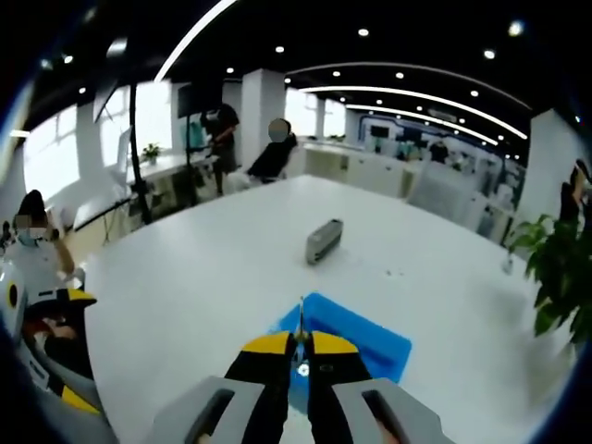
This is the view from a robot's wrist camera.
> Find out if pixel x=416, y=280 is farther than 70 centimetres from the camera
no
